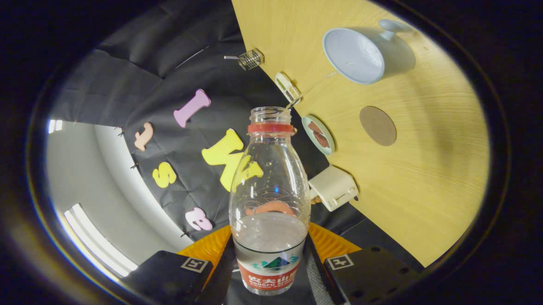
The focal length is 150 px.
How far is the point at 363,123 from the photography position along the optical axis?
319 mm

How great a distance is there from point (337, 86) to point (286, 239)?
0.38m

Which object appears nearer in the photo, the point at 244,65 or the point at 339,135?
the point at 339,135

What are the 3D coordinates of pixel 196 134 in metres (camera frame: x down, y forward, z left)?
(-0.139, 0.886, 0.480)

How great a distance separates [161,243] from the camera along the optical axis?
1.25 m

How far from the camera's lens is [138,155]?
3.209 ft

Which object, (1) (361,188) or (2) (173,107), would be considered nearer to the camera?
(1) (361,188)

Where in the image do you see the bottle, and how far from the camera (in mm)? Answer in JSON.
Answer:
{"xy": [269, 199], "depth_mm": 88}

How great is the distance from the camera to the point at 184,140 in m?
0.90

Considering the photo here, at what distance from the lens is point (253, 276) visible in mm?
87

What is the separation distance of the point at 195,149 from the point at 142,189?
0.95m

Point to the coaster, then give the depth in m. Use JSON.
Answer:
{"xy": [377, 126], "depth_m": 0.273}

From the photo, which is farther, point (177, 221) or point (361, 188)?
point (177, 221)

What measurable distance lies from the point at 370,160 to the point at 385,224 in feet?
1.17

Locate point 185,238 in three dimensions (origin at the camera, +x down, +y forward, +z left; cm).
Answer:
(98.9, 111.6, 87.1)

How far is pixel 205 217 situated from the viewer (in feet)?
3.23

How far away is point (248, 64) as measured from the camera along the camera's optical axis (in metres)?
0.55

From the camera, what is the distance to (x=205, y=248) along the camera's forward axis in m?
0.08

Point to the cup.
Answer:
[355,55]

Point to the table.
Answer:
(430, 199)

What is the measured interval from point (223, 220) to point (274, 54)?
3.833 ft
